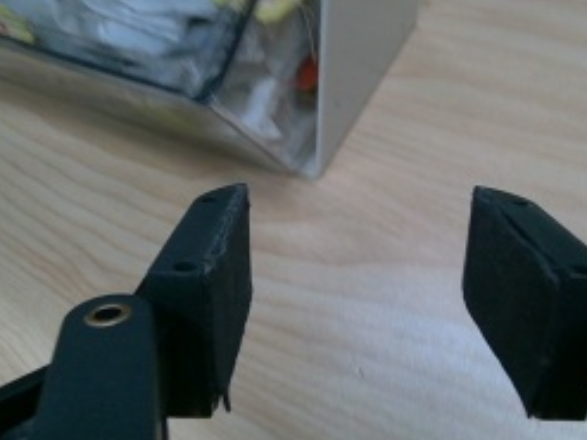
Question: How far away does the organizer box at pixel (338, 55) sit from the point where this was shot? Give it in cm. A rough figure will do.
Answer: 20

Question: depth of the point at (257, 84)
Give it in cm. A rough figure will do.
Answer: 19

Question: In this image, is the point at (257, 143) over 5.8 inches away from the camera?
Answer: Yep.

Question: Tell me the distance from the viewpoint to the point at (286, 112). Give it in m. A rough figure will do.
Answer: 0.20

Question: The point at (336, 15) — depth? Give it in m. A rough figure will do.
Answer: 0.18

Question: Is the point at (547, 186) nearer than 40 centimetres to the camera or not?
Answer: Yep.

